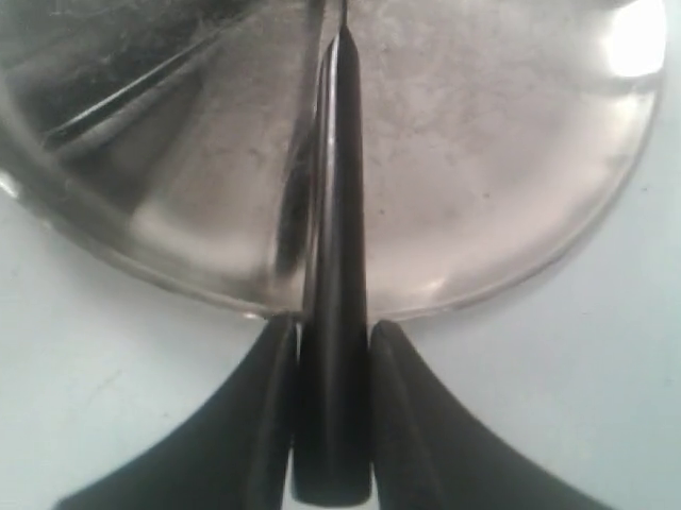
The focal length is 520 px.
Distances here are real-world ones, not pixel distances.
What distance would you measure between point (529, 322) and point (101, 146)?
144mm

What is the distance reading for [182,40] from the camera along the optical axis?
6.43 inches

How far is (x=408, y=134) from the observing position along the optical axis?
0.589 feet

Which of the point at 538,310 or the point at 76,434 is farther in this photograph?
the point at 538,310

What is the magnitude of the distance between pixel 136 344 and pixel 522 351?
0.391 feet

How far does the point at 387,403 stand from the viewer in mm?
93

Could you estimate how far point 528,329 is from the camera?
17.6cm

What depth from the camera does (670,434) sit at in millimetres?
179

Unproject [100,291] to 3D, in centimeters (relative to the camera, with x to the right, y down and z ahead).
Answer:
(-6.5, 1.6, 14.3)

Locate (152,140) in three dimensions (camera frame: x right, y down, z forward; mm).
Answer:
(-55, -27, 154)

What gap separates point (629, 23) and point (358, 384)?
18.8 centimetres

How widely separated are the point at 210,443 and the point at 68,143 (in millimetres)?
108

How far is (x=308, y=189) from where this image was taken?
163 mm

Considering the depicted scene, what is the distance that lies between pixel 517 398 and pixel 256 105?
4.91 inches

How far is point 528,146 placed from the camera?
0.191 metres

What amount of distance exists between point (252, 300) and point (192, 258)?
0.067 feet

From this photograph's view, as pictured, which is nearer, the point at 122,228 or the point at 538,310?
the point at 122,228

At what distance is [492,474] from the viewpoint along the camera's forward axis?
0.065 meters

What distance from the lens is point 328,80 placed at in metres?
0.157

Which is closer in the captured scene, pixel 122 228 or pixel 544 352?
pixel 122 228

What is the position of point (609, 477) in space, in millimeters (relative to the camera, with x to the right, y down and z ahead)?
(85, 78, 168)
